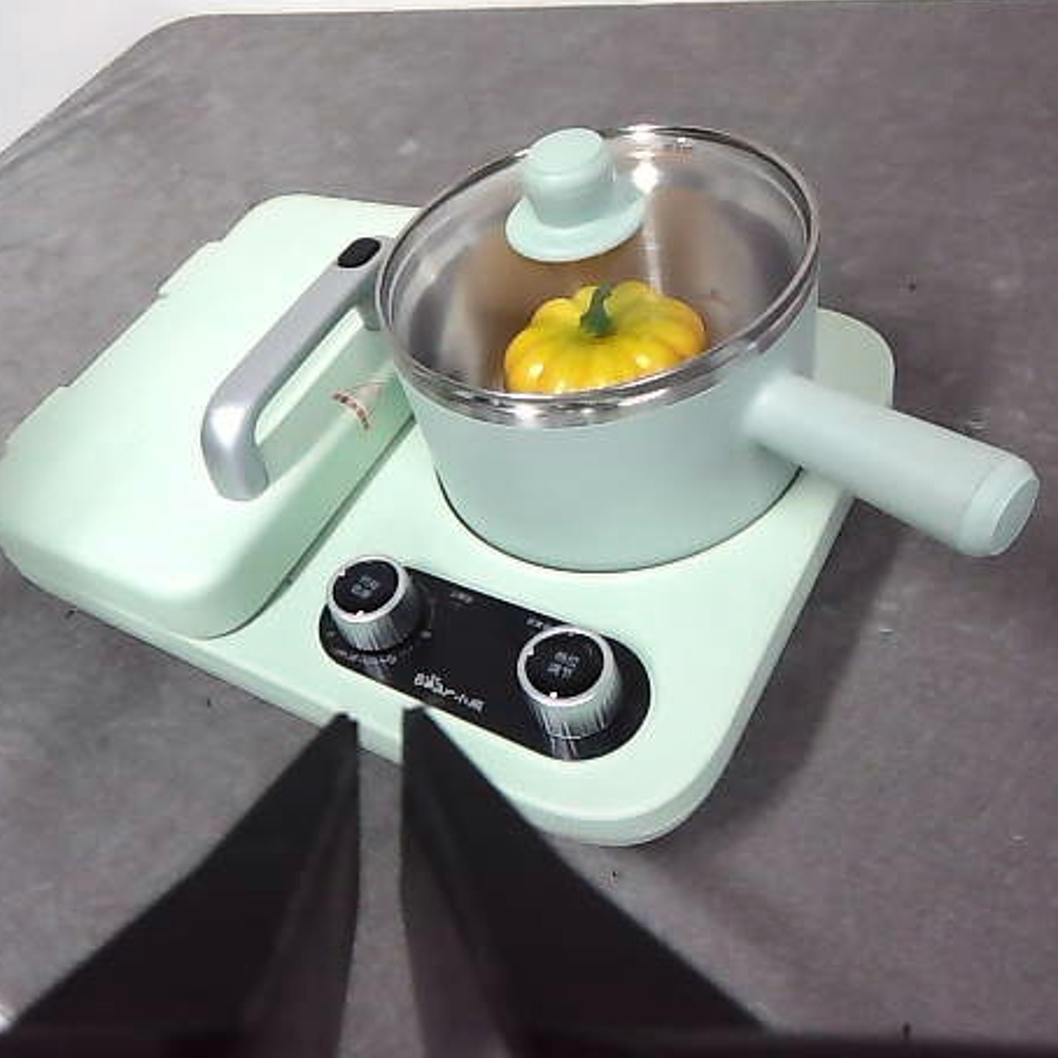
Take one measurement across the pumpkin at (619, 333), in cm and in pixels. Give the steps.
Real size ≈ 7.6 cm
Endpoints: (507, 347), (706, 323)
Size in pixels = sqrt((706 - 507)^2 + (347 - 323)^2) = 200 px
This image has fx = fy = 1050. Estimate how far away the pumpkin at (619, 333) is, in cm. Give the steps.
Depth = focal length * real size / size in pixels = 1050 * 7.6 / 200 = 39.9 cm
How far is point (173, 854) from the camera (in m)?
0.434
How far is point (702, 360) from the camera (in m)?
0.328
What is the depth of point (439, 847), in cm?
9.0
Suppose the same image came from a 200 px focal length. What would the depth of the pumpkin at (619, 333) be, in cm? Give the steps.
Depth = focal length * real size / size in pixels = 200 * 7.6 / 200 = 7.6 cm
